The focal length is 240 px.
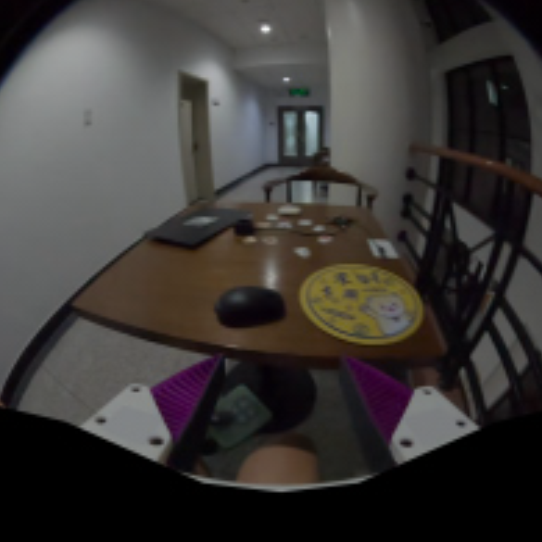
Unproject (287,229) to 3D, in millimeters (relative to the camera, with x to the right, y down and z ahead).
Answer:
(47, -118, 683)

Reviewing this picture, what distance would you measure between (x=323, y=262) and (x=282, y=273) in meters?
0.099

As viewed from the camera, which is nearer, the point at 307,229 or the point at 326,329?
the point at 326,329

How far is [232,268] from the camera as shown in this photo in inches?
19.86

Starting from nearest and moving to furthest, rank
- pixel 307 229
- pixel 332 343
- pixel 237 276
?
pixel 332 343 < pixel 237 276 < pixel 307 229

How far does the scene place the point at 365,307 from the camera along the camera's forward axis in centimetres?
37.2

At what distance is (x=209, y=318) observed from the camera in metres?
0.372

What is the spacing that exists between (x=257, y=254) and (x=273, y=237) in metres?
0.105

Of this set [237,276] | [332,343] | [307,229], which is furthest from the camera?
[307,229]

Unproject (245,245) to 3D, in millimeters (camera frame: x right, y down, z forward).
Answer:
(-62, -62, 597)

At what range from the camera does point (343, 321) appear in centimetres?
34.7

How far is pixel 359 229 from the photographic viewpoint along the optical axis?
67.6 cm

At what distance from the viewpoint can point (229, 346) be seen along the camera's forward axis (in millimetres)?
321

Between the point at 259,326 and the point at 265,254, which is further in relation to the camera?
the point at 265,254

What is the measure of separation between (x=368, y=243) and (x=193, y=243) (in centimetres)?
45.0

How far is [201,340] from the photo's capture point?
1.083 feet

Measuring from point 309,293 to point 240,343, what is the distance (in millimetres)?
153

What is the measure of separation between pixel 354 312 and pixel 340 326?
0.136ft

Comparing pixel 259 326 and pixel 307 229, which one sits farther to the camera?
pixel 307 229

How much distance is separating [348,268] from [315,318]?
0.168m

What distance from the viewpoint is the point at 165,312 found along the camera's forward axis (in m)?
0.383

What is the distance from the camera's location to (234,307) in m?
0.339

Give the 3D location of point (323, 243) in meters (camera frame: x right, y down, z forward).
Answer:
(0.131, -0.069, 0.593)
